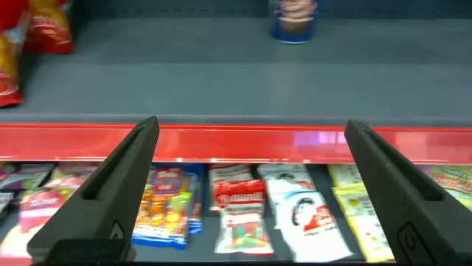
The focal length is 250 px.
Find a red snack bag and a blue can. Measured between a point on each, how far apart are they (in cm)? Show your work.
Red snack bag: at (49, 35), depth ≈ 30.1 cm
Blue can: at (293, 18), depth ≈ 30.7 cm
Gap across the image ≈ 30.5 cm
Depth gap = 30.7 − 30.1 = 0.6 cm
Total distance = √(gap across the image² + depth gap²) = √(30.5² + 0.6²) = 30.5 cm
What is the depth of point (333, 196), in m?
0.553
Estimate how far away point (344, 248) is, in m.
0.468
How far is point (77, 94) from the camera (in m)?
0.247
